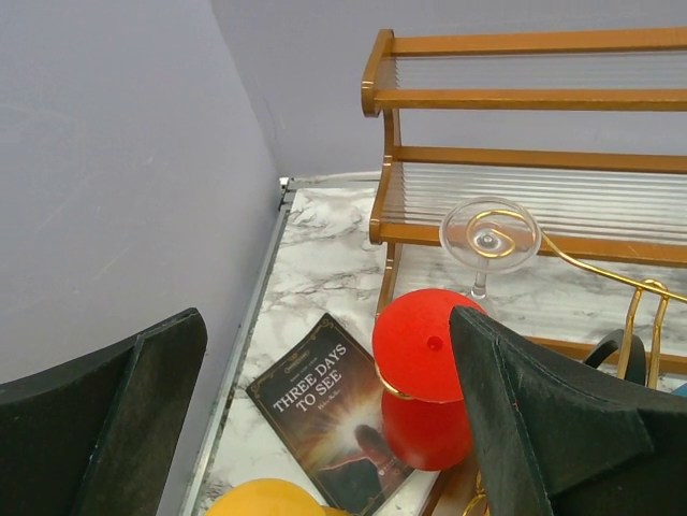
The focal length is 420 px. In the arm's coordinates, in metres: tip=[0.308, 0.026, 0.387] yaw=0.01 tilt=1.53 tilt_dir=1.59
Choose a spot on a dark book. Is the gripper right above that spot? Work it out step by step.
Dark book: pixel (318, 397)
Going straight down, the gripper lands at: (391, 494)
Error right in the picture ~ -0.081 m
Error up in the picture ~ 0.107 m
Picture right, in the arm's axes = (cos(yaw), sin(yaw)) = (cos(0.01), sin(0.01)) = (1.000, 0.010)
Picture up, in the arm's axes = (-sin(yaw), cos(yaw)) = (-0.010, 1.000)
Move = error right * picture right + error up * picture up = -0.081 * (1.000, 0.010) + 0.107 * (-0.010, 1.000) = (-0.082, 0.106) m
Target = tip + move = (0.308, 0.026) + (-0.082, 0.106) = (0.226, 0.132) m
Distance to move = sqrt((-0.082)**2 + 0.106**2) = 0.134 m
Lined up (within 0.02 m)? 0.134 >= 0.02, so no
